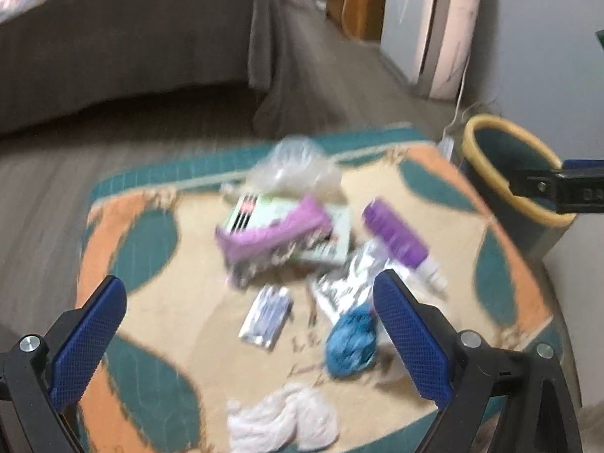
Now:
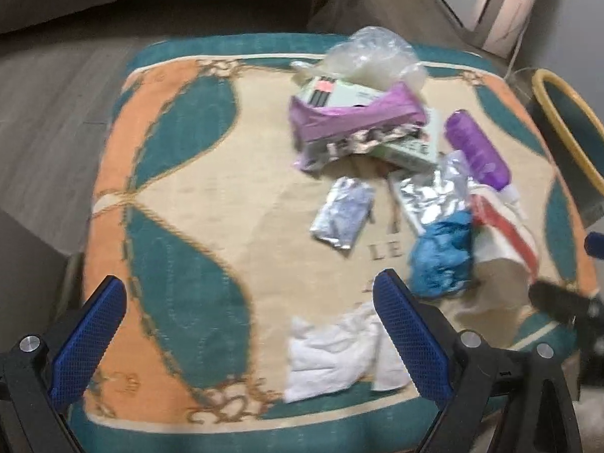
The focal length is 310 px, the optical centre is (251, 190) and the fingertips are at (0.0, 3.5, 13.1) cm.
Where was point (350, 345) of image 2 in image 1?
[275, 418]
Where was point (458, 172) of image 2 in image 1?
[373, 259]
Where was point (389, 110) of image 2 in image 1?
[295, 226]
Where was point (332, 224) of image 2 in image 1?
[255, 328]
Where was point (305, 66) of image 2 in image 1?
[231, 189]
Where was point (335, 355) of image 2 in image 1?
[264, 426]
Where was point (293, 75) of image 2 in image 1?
[223, 197]
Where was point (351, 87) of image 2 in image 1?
[270, 203]
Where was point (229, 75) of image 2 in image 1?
[170, 205]
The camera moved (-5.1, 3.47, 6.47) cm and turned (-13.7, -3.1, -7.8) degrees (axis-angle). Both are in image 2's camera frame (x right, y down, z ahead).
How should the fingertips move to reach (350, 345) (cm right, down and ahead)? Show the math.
Same point in image 1: (275, 418)
Lens distortion: too large to triangulate
Estimated depth: about 16.3 cm
Right of the camera: about 6.0 cm
Down from the camera: about 9.3 cm
From the fingertips = (right, down, depth) - fingertips = (6.0, 9.3, 16.3) - (0.0, 3.5, 13.1) = (6.0, 5.8, 3.2) cm
Would the fingertips close on that exact spot? no
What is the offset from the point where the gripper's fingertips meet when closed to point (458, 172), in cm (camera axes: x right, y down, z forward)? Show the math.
Same point in image 1: (373, 259)
Lens distortion: too large to triangulate
Estimated depth: about 23.4 cm
Right of the camera: about 18.7 cm
Down from the camera: about -1.6 cm
From the fingertips = (right, down, depth) - fingertips = (18.7, -1.6, 23.4) - (0.0, 3.5, 13.1) = (18.7, -5.1, 10.3) cm
Would the fingertips close on that exact spot? no
